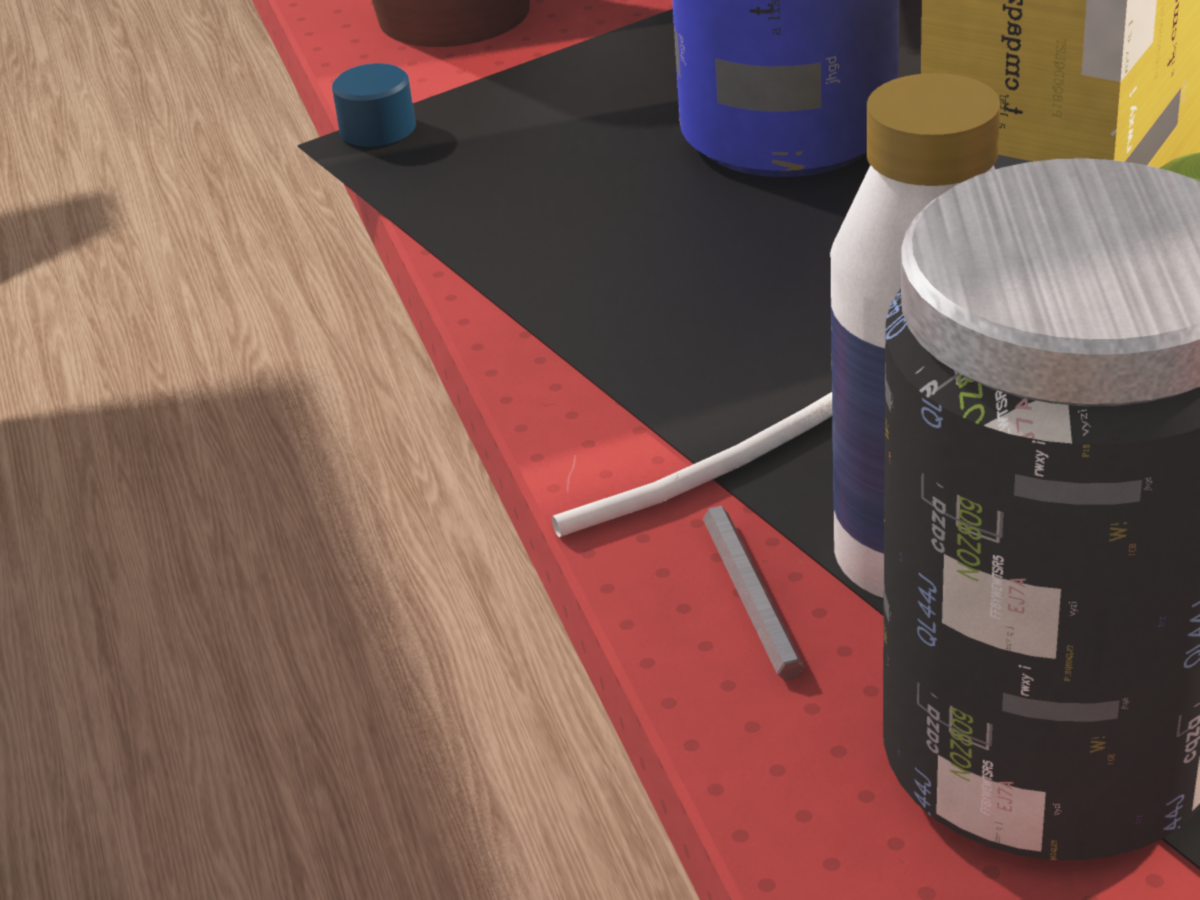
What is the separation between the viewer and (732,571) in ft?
1.75

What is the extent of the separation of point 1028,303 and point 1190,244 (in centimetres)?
3.8

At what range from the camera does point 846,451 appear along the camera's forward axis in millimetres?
509

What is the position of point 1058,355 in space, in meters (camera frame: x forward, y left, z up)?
(0.370, -0.083, 0.017)

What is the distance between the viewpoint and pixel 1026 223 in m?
0.40

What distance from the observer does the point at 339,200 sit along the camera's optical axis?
2.25 meters

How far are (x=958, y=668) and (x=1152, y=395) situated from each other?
3.14 inches

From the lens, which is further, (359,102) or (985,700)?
(359,102)

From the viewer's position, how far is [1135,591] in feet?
1.30

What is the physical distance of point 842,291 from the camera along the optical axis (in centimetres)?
48.2

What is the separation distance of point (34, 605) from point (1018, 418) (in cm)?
146.5

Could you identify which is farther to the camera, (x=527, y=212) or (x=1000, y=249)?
(x=527, y=212)

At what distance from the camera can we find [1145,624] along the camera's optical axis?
0.40m

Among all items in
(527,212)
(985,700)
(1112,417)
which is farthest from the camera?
(527,212)

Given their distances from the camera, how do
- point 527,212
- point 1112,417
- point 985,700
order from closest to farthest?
1. point 1112,417
2. point 985,700
3. point 527,212

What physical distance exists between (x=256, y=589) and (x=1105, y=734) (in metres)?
1.36

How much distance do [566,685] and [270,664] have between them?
24.5 cm

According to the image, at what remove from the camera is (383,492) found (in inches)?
71.48

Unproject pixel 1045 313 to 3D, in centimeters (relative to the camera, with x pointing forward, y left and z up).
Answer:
(37.6, -8.3, 2.5)

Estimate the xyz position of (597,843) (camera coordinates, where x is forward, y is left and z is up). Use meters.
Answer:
(1.462, 0.002, -0.283)

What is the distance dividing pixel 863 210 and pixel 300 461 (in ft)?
4.69

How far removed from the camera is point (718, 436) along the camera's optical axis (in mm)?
588
